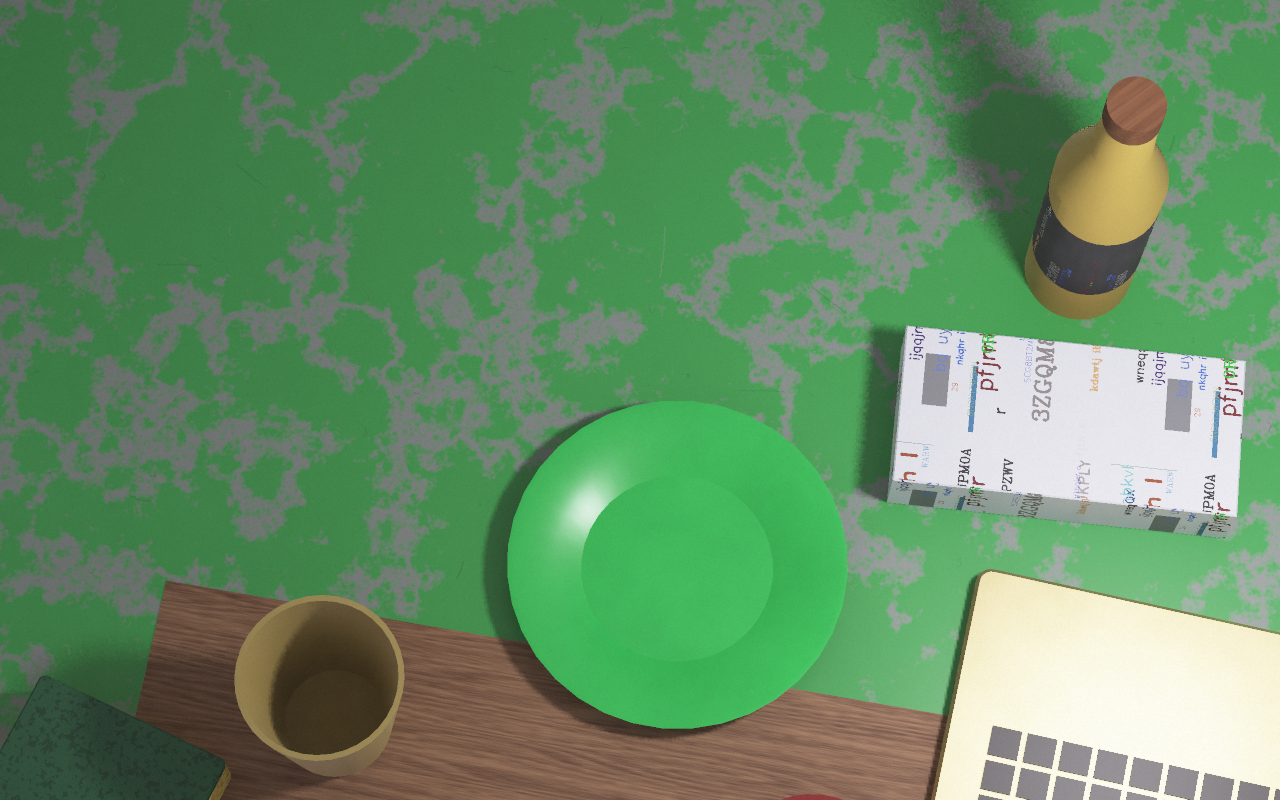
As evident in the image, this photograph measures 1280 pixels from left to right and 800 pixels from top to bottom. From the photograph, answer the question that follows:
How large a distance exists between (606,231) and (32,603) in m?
0.377

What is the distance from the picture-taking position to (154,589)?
71.52 inches

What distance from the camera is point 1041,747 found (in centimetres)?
177.6

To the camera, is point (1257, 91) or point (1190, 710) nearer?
point (1190, 710)

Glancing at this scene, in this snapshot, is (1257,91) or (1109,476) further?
(1257,91)

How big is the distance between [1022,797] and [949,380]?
227 mm

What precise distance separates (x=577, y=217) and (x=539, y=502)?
6.82 inches

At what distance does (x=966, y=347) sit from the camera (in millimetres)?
1816

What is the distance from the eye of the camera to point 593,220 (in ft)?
6.183

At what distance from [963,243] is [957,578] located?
0.639 ft

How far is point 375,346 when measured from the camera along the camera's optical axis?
186.1 cm

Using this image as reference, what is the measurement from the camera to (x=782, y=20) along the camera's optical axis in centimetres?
192.4

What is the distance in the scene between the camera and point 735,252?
1.879 m

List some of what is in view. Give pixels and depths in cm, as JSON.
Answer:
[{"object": "plate", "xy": [677, 564], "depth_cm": 181.7}, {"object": "cup", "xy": [321, 683], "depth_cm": 179.6}]

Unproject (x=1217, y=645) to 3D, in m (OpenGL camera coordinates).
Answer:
(0.309, -0.131, -1.795)

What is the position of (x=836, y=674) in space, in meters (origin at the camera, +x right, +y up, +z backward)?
(0.106, -0.147, -1.802)

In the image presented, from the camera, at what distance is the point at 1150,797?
176.8cm
